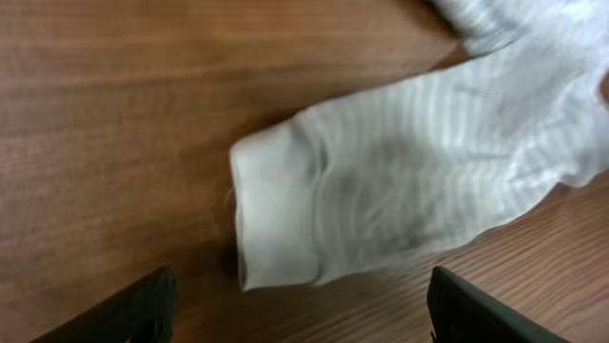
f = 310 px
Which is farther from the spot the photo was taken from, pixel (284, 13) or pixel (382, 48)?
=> Pixel (382, 48)
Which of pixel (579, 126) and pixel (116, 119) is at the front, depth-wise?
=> Pixel (116, 119)
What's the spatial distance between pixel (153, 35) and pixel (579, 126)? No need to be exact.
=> 28 centimeters
